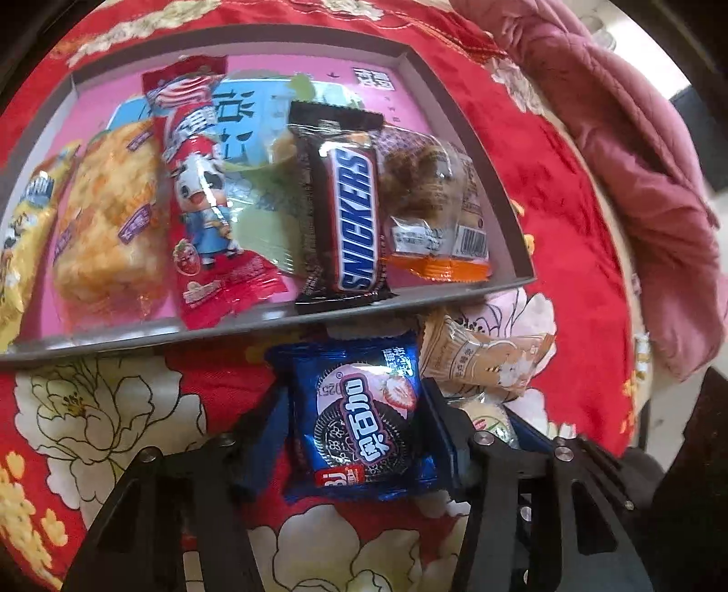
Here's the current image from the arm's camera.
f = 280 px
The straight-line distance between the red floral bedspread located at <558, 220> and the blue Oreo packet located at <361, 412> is 27 cm.
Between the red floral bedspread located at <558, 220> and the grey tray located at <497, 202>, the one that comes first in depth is the grey tray.
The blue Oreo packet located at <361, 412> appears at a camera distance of 10 cm.
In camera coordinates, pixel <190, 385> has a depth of 9 cm.
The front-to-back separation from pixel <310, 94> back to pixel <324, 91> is 5 cm.
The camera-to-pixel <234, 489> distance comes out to 6 cm.
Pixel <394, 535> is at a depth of 10 cm.
